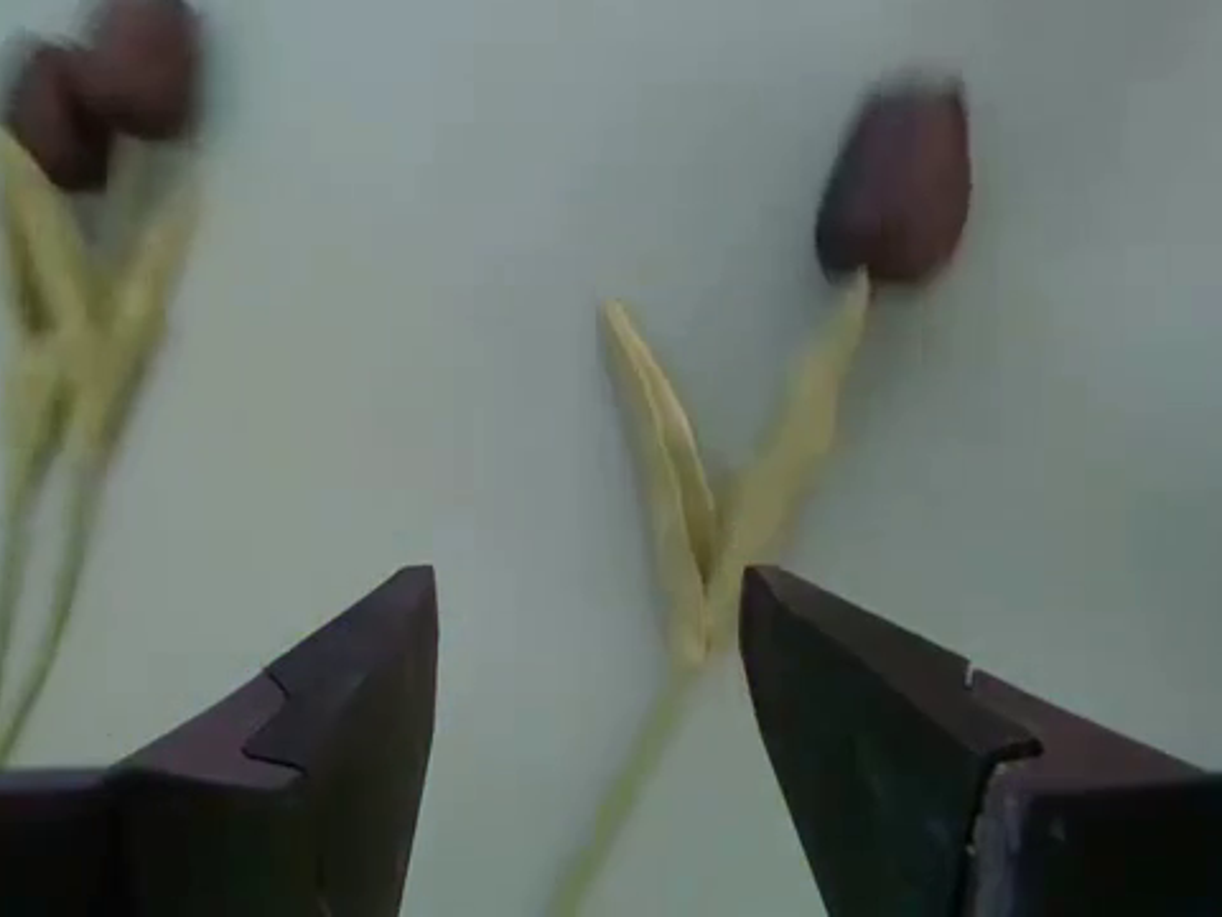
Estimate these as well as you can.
What is the length of the single dark tulip at its widest or tallest, whichever is longer?
Answer: 4.4 cm
Distance of the single dark tulip from the lens?
Answer: 18.4 cm
